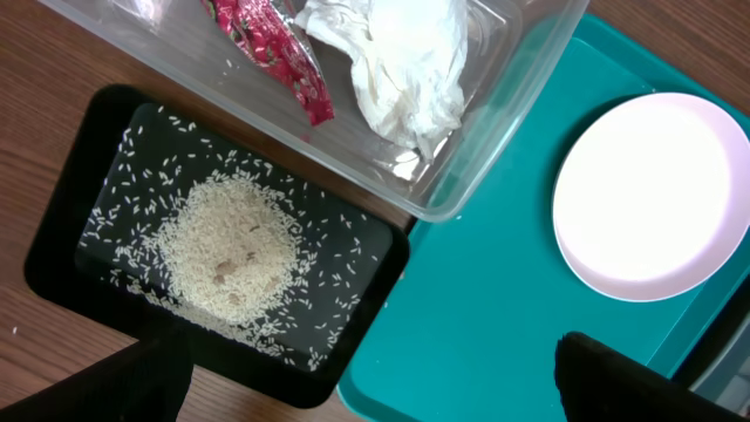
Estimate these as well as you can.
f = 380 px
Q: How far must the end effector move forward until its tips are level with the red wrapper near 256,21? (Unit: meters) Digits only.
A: 0.240
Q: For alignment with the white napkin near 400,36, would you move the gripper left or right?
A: right
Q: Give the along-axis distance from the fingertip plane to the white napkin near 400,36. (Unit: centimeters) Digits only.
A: 23.8
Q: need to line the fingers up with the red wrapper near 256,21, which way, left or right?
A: left
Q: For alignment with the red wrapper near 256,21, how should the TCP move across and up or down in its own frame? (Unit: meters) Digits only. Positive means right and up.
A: (-0.088, 0.076)
